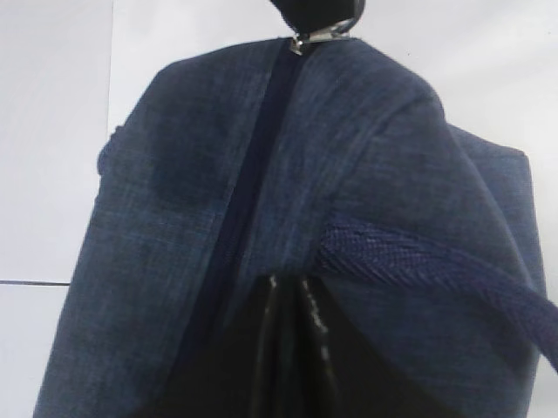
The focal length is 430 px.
what is distance between point (60, 220) and the handle strap @ (418, 260)
Answer in a sentence.
The handle strap @ (418, 260) lies at a distance from point (60, 220) of about 378 mm.

Tell me if the handle strap @ (418, 260) is farther away than point (77, 61). Write 1 for yes and 0 for no.
0

Quick one: depth of point (50, 62)? Answer in a sentence.
From the lens, point (50, 62) is about 432 mm away.

I need to know which is nearer the camera, point (193, 228) or point (60, 220). Answer in a sentence.
In this photo, of point (193, 228) and point (60, 220), the one closer to the camera is point (193, 228).

Distance of point (292, 387) from the lens? Answer in a sentence.
Seen from the camera, point (292, 387) lies at a depth of 104 mm.

What's the distance to point (55, 271) from the camera position? Answer in a sentence.
The range from the camera to point (55, 271) is 408 mm.

Camera-to-point (257, 213) range? Answer in a sentence.
From the lens, point (257, 213) is about 122 mm away.

Please compute the straight-line distance between point (292, 387) and point (50, 62). Answer in a sentence.
Taking depth into account, point (292, 387) and point (50, 62) are 439 mm apart.

